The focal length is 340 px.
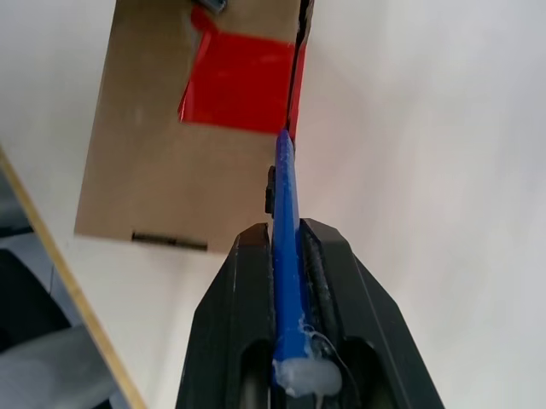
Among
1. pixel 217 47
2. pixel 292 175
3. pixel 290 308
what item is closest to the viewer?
pixel 290 308

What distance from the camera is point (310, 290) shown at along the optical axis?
0.219 ft

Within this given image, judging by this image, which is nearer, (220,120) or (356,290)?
(356,290)

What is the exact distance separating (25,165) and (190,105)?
0.16 meters

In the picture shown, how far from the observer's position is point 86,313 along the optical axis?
201mm

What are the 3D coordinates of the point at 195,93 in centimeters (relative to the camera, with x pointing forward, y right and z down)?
(13.7, -2.9, -4.5)

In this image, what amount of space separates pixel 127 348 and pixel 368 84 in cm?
21.8

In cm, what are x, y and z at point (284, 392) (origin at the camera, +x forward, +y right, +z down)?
(5.4, 0.3, 3.1)

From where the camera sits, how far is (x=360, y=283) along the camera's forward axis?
0.07m

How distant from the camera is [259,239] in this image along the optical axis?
0.08 metres

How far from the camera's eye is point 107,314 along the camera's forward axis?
8.16 inches

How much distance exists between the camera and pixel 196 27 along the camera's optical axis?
0.459 ft

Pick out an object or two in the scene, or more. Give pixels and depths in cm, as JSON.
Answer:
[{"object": "blue cutter", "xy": [287, 247], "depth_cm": 7.3}]

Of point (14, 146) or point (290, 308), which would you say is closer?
point (290, 308)

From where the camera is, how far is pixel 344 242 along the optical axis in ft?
0.24

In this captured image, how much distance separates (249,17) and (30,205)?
0.17m

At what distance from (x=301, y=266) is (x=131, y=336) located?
0.17 metres

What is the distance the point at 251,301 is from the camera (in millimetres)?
61
